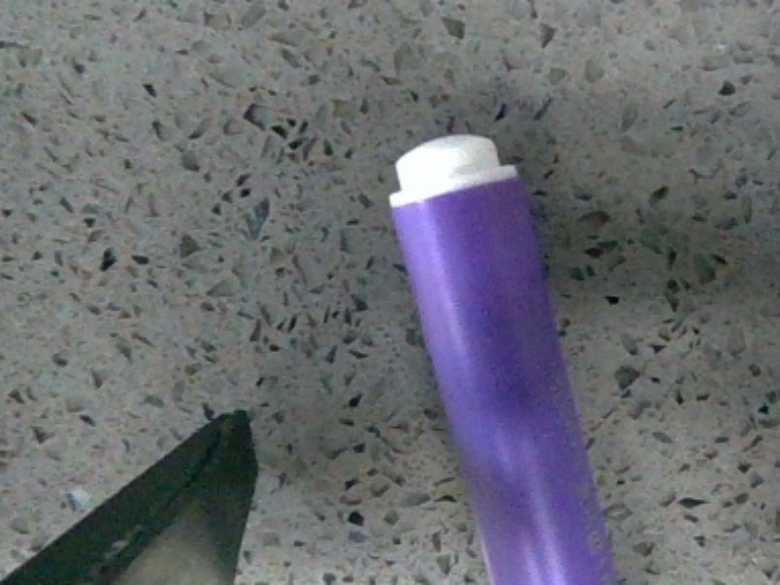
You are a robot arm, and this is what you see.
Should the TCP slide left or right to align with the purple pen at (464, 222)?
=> left
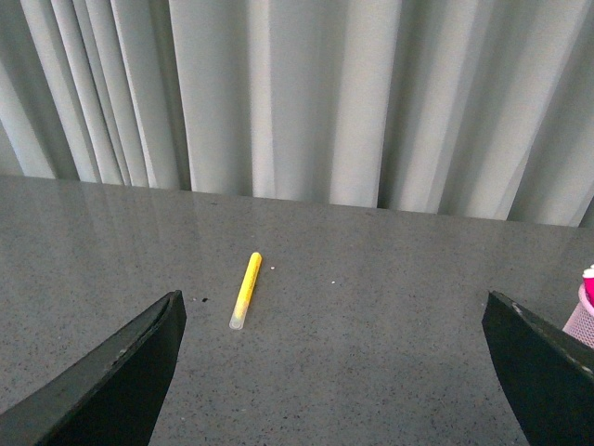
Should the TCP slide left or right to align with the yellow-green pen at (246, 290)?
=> left
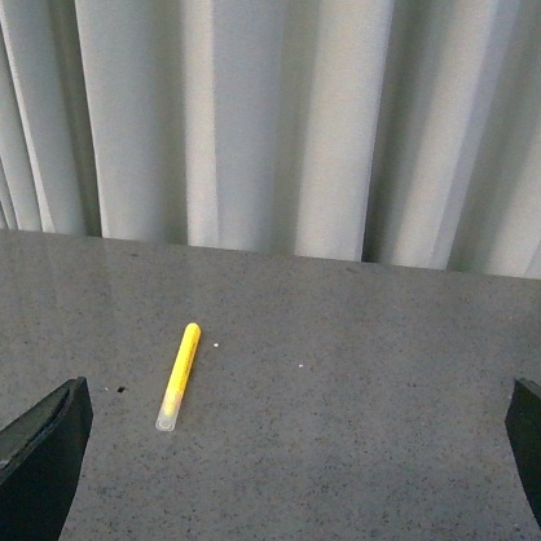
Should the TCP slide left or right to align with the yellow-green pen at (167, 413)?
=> left
